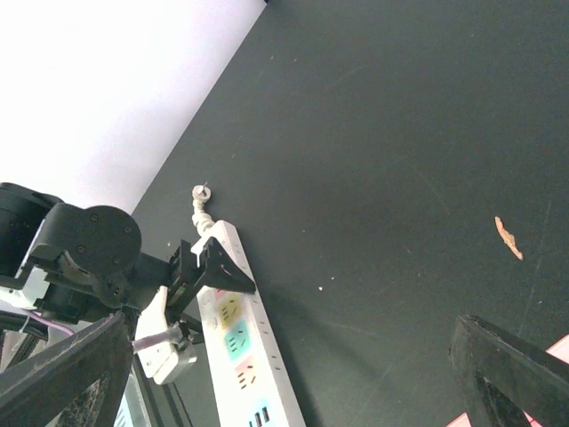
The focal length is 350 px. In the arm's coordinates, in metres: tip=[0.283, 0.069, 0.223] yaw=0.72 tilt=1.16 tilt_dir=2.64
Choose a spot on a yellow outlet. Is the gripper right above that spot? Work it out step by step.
Yellow outlet: pixel (229, 310)
Going straight down, the gripper lands at: (487, 400)
Error right in the picture: about -0.239 m
Error up in the picture: about 0.105 m
Picture right, in the arm's axes = (cos(yaw), sin(yaw)) = (cos(0.72), sin(0.72)) = (0.752, 0.659)
Picture up, in the arm's axes = (-sin(yaw), cos(yaw)) = (-0.659, 0.752)
Move = error right * picture right + error up * picture up = -0.239 * (0.752, 0.659) + 0.105 * (-0.659, 0.752) = (-0.249, -0.079) m
New position = tip + move = (0.283, 0.069) + (-0.249, -0.079) = (0.034, -0.010) m
Distance to move = sqrt((-0.249)^2 + (-0.079)^2) = 0.261 m
Lined up (within 0.02 m)? 0.261 >= 0.02, so no
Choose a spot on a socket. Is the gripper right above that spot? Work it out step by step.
Socket: pixel (237, 340)
Going straight down, the gripper lands at: (487, 400)
Error right in the picture: about -0.223 m
Error up in the picture: about 0.069 m
Picture right, in the arm's axes = (cos(yaw), sin(yaw)) = (cos(0.72), sin(0.72)) = (0.752, 0.659)
Picture up, in the arm's axes = (-sin(yaw), cos(yaw)) = (-0.659, 0.752)
Move = error right * picture right + error up * picture up = -0.223 * (0.752, 0.659) + 0.069 * (-0.659, 0.752) = (-0.213, -0.095) m
New position = tip + move = (0.283, 0.069) + (-0.213, -0.095) = (0.070, -0.026) m
Distance to move = sqrt((-0.213)^2 + (-0.095)^2) = 0.233 m
Lined up (within 0.02 m)? 0.233 >= 0.02, so no
